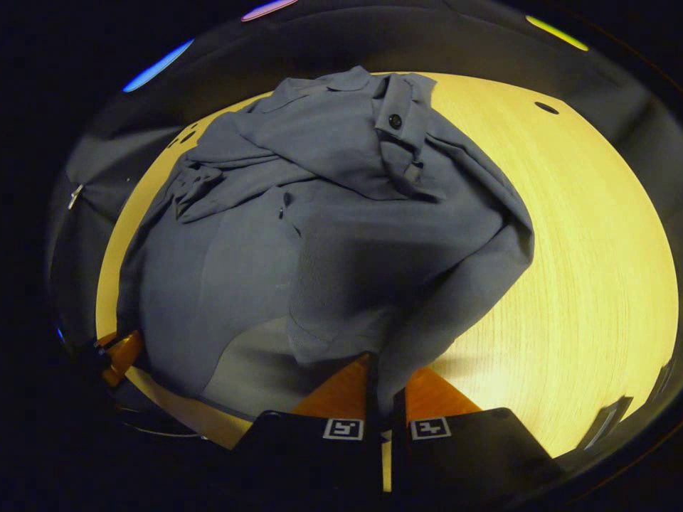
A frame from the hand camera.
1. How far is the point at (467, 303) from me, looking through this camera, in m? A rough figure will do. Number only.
0.12
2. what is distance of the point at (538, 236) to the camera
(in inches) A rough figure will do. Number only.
6
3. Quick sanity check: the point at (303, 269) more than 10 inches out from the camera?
no
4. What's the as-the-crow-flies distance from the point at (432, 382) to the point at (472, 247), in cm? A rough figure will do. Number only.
11
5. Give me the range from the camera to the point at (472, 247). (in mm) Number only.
142
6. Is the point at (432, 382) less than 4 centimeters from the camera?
no
